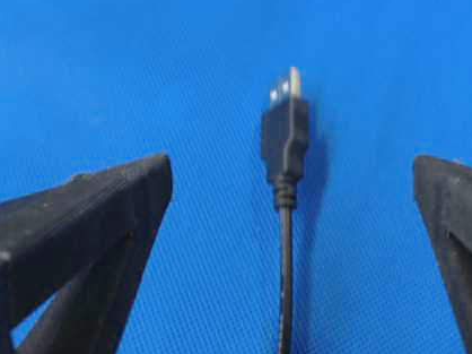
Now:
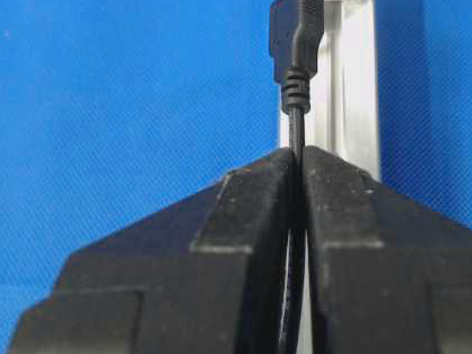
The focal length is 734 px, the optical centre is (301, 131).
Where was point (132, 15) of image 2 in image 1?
[401, 241]
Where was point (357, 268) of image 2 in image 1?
on the gripper
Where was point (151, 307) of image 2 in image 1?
on the gripper
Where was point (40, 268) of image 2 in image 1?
out of view
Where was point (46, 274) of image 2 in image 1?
out of view
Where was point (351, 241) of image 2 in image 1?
on the gripper
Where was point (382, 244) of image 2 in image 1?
on the gripper
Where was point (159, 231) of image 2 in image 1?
on the gripper
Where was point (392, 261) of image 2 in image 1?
on the gripper
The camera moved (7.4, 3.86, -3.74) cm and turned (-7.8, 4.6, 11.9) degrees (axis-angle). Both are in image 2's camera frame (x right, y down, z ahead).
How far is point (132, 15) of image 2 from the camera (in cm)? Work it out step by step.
Same point in image 1: (401, 241)
Lens distortion: small
With the camera's turn undone = (401, 241) rotated by (7.8, -4.6, -11.9) degrees = (351, 124)
Parallax in x = 351 - 132 = 219 px
Pixels from centre = 351 - 301 = 50 px
Depth = (focal length × move right - pixels from centre × move ahead) / parallax = (734 × 7.4 - 50 × (-3.74)) / 219 = (5431.6 - (-187)) / 219 = 5618.6 / 219 = 25.7 cm
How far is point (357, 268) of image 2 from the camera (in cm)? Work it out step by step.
Same point in image 1: it moves with the camera, so can't triangulate
Depth ≈ 7.7 cm
